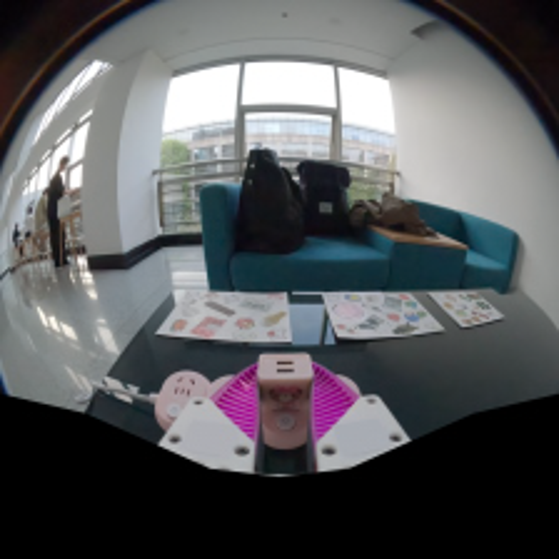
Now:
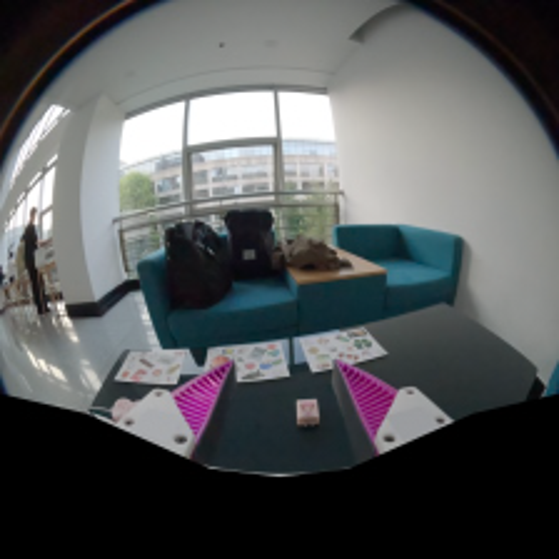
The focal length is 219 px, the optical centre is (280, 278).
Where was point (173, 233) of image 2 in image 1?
[260, 154]
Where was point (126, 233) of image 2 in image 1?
[165, 186]
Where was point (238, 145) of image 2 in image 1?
[296, 111]
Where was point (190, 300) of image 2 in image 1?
[265, 243]
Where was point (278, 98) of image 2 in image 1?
[338, 73]
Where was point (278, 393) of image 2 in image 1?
[442, 349]
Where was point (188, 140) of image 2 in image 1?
[242, 101]
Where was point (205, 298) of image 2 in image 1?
[284, 242]
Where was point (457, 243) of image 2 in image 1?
[515, 239]
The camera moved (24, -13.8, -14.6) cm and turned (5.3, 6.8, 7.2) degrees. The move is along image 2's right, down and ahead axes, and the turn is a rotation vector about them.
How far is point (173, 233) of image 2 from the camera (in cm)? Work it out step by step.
In image 1: (260, 154)
Lens distortion: too large to triangulate
Estimated depth ≈ 79.0 cm
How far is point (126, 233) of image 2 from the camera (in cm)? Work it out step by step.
In image 1: (165, 186)
Lens distortion: too large to triangulate
Estimated depth ≈ 251.9 cm
